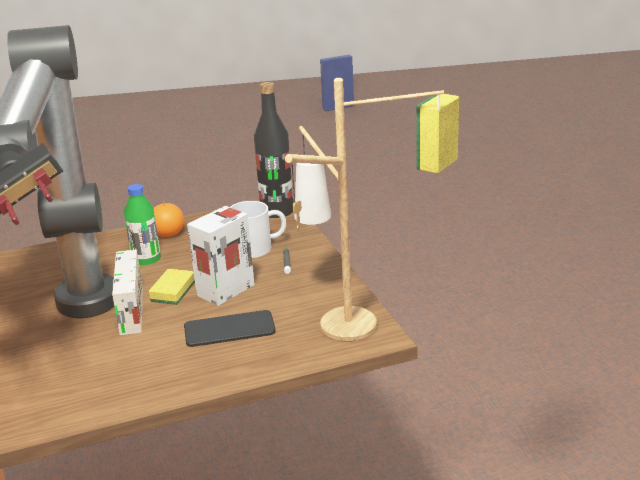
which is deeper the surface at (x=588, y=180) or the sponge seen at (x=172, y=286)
The surface at (x=588, y=180).

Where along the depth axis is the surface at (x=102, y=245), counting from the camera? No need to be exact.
2.0 meters.

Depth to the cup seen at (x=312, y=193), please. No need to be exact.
1.6 meters.

